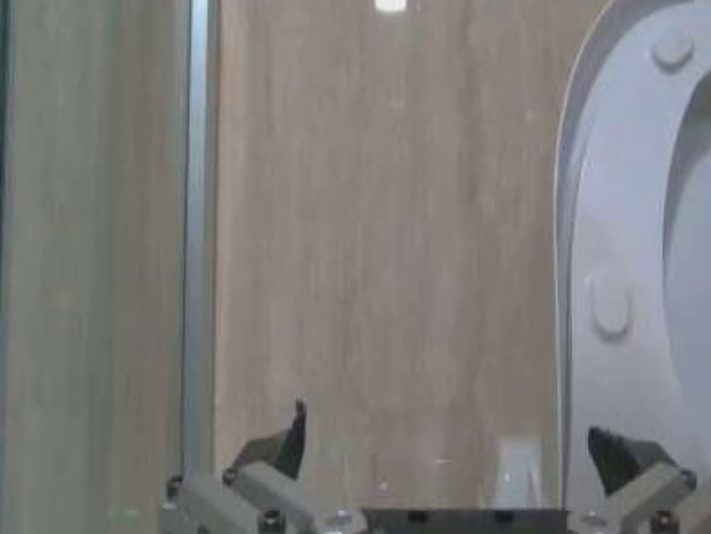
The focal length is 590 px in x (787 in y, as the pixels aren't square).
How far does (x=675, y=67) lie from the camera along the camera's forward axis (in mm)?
511

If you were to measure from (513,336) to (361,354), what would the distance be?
0.695 ft

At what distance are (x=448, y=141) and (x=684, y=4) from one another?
348 mm

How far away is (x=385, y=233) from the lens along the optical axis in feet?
2.700

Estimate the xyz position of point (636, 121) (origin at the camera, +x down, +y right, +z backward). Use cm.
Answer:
(-9.8, 25.1, -49.9)

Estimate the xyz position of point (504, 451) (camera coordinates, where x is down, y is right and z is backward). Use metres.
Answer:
(0.167, 0.178, -0.692)

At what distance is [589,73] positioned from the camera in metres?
0.525

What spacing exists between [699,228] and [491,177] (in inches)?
13.15

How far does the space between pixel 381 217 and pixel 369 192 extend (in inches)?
1.27

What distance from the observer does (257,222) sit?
83.3 centimetres

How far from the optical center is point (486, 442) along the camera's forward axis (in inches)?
31.27

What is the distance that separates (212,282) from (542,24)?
0.538 metres

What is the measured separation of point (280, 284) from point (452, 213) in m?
0.249

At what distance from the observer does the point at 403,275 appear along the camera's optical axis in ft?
2.683

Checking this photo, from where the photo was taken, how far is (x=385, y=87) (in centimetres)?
83.4

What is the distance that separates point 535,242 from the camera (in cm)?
80.5

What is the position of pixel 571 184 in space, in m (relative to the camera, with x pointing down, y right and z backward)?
(-0.055, 0.189, -0.498)

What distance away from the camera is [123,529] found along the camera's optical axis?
2.164ft
